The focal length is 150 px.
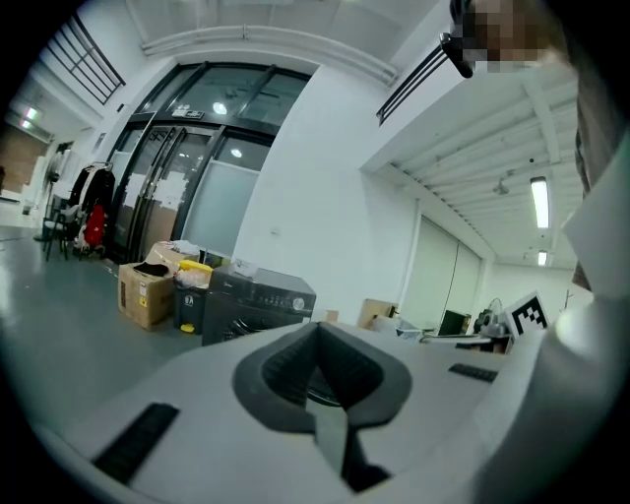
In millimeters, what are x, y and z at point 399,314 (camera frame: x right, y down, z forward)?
(1223, 926, 1901)

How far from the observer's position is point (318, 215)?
1.693 m

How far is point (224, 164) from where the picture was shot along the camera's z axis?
1734 mm

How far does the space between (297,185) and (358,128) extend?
53.88 inches

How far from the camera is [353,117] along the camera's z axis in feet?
5.782

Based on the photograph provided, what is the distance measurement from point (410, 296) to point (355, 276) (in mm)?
1297

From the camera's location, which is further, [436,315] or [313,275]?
[436,315]

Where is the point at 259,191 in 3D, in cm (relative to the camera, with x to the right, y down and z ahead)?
(-62.2, -66.6, 152.9)

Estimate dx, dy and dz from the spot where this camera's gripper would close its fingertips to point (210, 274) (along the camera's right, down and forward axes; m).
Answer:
(-0.955, 0.154, 1.058)

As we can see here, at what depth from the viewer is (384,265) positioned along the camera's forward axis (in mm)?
1937

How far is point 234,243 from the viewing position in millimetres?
1793

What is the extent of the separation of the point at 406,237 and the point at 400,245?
0.180m

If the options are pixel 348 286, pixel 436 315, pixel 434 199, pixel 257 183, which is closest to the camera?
pixel 257 183

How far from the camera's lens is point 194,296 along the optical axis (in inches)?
42.39

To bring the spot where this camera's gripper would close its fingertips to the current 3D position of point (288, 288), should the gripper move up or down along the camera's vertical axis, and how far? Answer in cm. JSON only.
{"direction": "down", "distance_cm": 15.3}

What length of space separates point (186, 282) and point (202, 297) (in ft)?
0.648

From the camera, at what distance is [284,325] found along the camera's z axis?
0.763 meters

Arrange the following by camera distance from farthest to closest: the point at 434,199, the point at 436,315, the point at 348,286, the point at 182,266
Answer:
1. the point at 436,315
2. the point at 434,199
3. the point at 348,286
4. the point at 182,266

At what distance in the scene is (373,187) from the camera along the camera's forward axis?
73.58 inches

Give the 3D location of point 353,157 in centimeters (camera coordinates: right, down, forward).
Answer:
(52.3, -128.0, 178.1)

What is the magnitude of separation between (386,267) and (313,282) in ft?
3.445

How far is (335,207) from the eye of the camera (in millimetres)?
1738

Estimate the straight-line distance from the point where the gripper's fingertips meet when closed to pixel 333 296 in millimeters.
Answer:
1741

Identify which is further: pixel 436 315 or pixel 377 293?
pixel 436 315

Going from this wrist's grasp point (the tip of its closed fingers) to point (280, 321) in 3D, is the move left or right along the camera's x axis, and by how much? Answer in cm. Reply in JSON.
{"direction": "left", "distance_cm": 20.1}

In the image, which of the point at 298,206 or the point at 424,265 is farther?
the point at 424,265

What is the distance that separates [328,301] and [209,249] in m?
1.688
